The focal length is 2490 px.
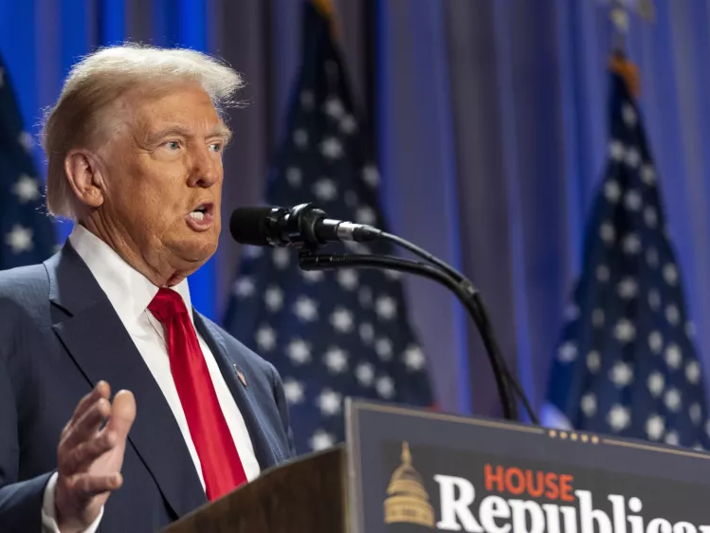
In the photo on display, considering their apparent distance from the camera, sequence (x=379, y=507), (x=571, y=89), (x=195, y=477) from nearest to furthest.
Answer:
(x=379, y=507)
(x=195, y=477)
(x=571, y=89)

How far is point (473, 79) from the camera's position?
9.23 m

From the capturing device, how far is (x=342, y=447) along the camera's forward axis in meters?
2.34

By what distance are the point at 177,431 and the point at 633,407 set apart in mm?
5490

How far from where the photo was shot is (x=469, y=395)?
8555 millimetres

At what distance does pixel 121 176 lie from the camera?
4.42 meters

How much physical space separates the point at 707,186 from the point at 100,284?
6052 millimetres

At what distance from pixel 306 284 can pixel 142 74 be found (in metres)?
3.53

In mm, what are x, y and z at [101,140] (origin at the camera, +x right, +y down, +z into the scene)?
(-455, -226, 4477)

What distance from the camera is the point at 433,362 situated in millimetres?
8490

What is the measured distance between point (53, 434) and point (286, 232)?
967 mm

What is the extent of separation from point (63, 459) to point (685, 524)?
67 cm

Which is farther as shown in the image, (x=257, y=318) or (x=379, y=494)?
(x=257, y=318)

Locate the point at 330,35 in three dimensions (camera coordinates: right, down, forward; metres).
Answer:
(-0.08, -0.78, 8.42)

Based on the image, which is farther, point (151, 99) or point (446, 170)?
point (446, 170)

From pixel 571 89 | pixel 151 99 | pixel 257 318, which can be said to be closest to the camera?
pixel 151 99

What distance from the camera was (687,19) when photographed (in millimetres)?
10196

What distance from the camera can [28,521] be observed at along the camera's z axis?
2.98 m

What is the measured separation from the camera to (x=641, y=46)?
9926 millimetres

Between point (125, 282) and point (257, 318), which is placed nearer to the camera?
point (125, 282)

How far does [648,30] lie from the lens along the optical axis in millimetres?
10021

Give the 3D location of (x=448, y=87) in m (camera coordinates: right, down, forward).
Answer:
(0.34, -0.65, 9.09)

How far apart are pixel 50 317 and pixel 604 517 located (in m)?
1.54
